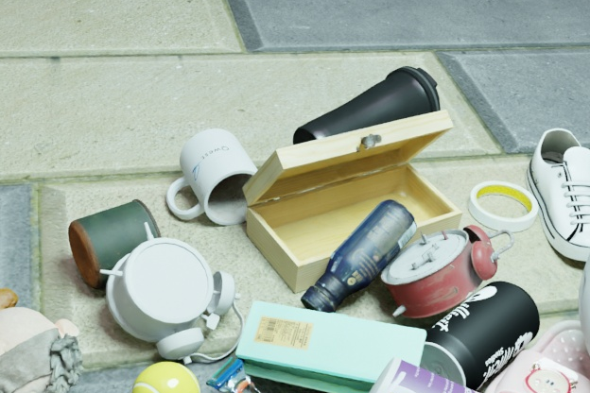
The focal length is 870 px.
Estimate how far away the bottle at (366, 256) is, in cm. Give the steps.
Edges: (406, 207), (312, 309)
Physical size ~ 15.9 cm
Size in the image = sqrt((406 - 312)**2 + (309 - 207)**2) = 139 px
Distance from the camera = focal length * physical size / size in the image = 870 * 15.9 / 139 = 99.5 cm
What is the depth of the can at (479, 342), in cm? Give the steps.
Edges: (436, 373), (527, 292)
Physical size ~ 13.1 cm
Size in the image = sqrt((527 - 436)**2 + (373 - 292)**2) = 122 px
Distance from the camera = focal length * physical size / size in the image = 870 * 13.1 / 122 = 93.4 cm
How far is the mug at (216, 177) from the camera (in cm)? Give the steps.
Edges: (216, 128), (216, 224)
Physical size ~ 12.2 cm
Size in the image = 224 - 128 = 96 px
Distance from the camera = focal length * physical size / size in the image = 870 * 12.2 / 96 = 110.6 cm
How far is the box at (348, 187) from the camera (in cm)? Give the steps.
Edges: (247, 235), (438, 191)
Physical size ~ 24.4 cm
Size in the image = sqrt((438 - 247)**2 + (235 - 191)**2) = 196 px
Distance from the camera = focal length * physical size / size in the image = 870 * 24.4 / 196 = 108.3 cm
